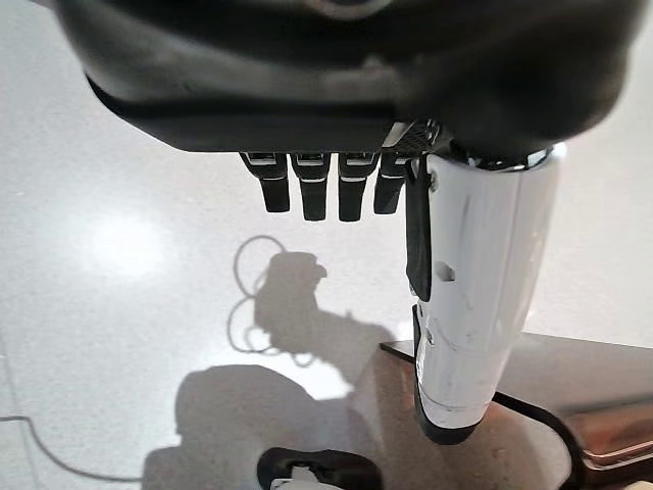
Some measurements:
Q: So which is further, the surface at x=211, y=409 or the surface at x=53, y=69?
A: The surface at x=53, y=69
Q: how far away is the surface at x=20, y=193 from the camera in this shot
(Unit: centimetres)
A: 55.5 cm
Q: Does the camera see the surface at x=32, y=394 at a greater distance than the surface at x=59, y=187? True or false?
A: False
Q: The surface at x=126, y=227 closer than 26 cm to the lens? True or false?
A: False
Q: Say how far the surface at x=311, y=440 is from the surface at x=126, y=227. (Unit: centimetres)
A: 46.6 cm
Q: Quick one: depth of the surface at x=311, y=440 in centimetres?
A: 51.5 cm
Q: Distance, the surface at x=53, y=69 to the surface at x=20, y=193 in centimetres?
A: 26.0 cm
